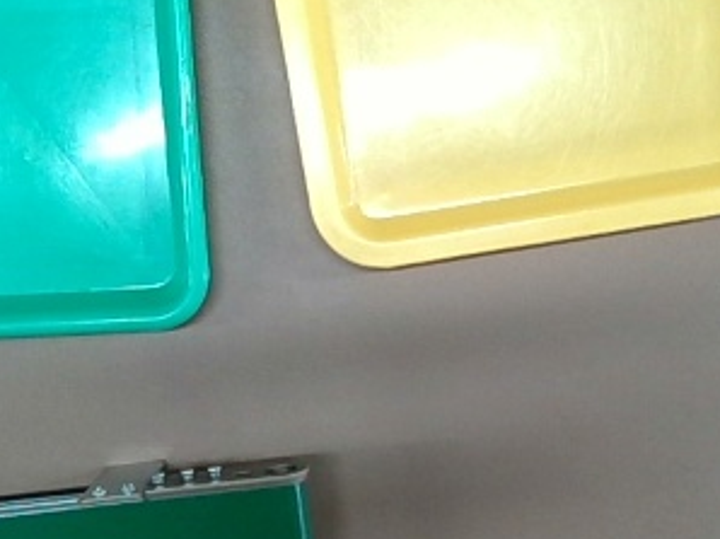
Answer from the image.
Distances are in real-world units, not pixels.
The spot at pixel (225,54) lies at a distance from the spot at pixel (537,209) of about 18 centimetres.
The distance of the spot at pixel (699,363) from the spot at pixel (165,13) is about 34 centimetres.
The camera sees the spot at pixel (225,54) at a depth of 51 centimetres.
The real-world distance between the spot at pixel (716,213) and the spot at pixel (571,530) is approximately 19 centimetres.
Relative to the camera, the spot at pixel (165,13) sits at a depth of 50 centimetres.
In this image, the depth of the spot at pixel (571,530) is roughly 53 centimetres.
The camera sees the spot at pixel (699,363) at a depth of 52 centimetres.
